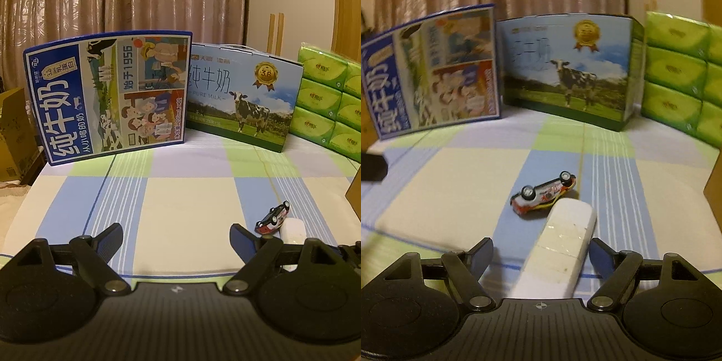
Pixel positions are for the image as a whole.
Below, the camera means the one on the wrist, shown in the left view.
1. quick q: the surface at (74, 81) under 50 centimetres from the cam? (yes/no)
yes
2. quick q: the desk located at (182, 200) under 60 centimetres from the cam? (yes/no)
yes
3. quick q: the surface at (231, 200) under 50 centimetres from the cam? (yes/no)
yes
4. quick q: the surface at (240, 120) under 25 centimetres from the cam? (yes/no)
no
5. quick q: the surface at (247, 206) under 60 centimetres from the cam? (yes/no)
yes
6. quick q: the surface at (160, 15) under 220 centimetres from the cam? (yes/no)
yes
